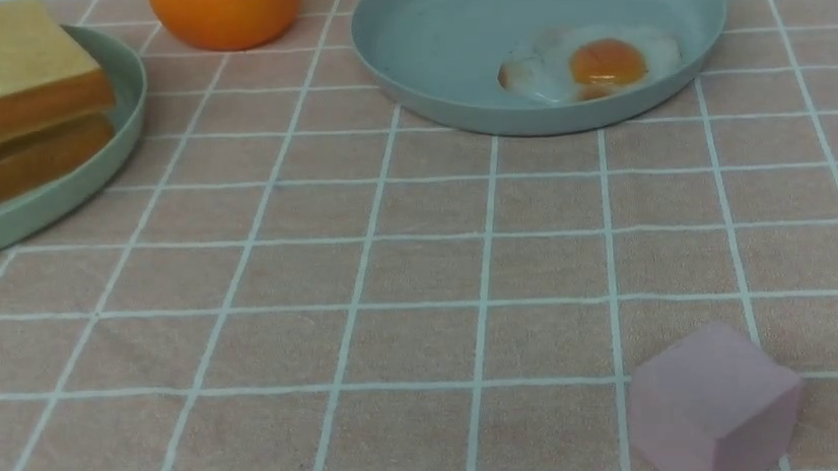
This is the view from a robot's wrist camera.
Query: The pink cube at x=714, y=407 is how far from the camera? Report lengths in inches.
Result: Approximately 9.9 inches
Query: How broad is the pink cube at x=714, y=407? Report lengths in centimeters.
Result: Approximately 5.0 centimeters
